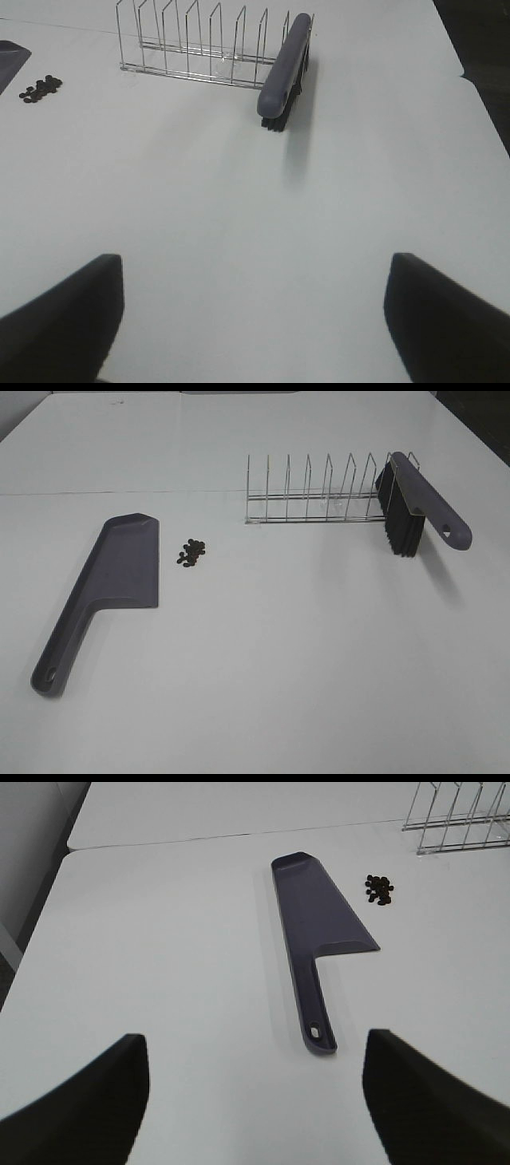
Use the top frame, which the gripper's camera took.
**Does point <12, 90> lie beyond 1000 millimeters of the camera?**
no

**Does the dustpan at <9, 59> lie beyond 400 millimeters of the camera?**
yes

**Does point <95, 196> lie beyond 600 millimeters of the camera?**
no

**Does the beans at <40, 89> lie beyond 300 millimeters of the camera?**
yes

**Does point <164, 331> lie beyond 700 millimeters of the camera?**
no

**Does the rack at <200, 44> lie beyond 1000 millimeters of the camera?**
no

